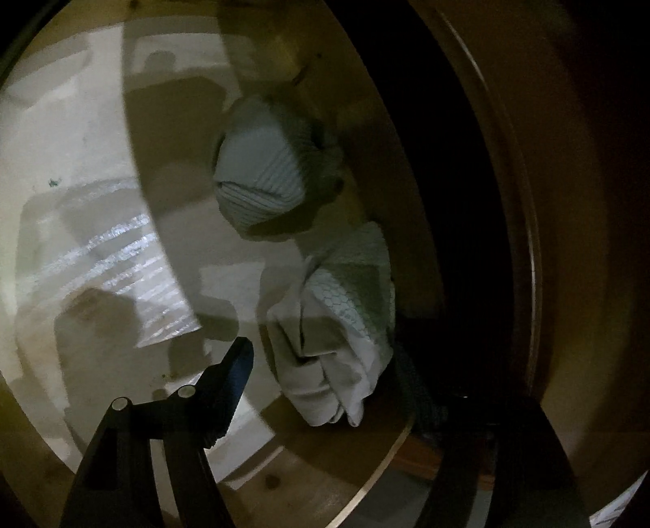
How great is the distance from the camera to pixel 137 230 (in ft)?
0.300

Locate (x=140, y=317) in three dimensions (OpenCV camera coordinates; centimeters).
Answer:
(-8.3, 1.9, 9.1)

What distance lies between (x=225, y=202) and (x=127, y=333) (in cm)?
8.4

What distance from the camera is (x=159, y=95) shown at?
91 mm

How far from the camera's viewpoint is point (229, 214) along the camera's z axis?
0.409 feet

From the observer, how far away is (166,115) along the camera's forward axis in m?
0.097

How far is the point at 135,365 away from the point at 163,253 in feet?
0.181

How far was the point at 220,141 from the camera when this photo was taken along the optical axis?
4.78 inches

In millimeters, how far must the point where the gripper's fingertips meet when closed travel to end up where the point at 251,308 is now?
44

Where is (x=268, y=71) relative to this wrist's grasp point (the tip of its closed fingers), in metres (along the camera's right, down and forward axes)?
(-0.043, -0.191, 0.011)

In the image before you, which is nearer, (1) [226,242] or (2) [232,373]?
(2) [232,373]

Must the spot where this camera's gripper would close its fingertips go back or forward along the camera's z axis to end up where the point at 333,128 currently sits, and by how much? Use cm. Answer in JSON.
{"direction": "forward", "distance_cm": 5.3}

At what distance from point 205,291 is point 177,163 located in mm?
69

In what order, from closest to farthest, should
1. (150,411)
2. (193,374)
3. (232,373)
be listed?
(150,411) < (232,373) < (193,374)

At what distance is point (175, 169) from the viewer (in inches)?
4.11

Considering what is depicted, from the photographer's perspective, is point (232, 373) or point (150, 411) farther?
point (232, 373)

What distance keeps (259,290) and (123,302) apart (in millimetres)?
74

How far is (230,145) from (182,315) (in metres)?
0.095

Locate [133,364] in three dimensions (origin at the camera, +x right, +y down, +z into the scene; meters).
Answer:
(-0.088, 0.041, 0.085)

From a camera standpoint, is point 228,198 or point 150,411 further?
point 228,198

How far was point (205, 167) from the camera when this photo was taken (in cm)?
11.6

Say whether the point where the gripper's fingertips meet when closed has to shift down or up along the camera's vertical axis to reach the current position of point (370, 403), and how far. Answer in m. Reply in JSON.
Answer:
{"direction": "down", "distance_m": 0.077}

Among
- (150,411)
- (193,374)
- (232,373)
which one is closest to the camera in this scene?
(150,411)

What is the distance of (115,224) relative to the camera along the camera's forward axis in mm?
83

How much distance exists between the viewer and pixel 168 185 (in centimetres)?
10.2

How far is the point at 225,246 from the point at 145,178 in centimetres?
5.7

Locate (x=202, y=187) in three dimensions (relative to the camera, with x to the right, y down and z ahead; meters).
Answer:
(-0.064, -0.046, 0.115)
